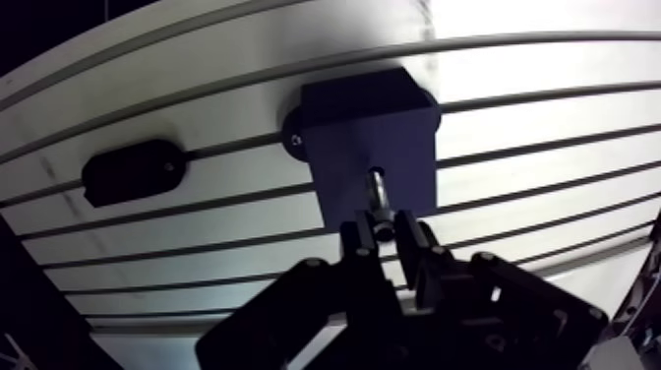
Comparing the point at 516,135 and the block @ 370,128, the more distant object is the point at 516,135.
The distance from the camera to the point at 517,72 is 25.0cm.
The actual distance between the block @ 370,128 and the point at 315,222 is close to 14.9cm.
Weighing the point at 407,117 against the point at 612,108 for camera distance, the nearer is the point at 407,117.
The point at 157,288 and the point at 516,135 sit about 39.9cm from each other.
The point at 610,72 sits 24.3cm from the camera.
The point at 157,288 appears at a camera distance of 39.4cm.
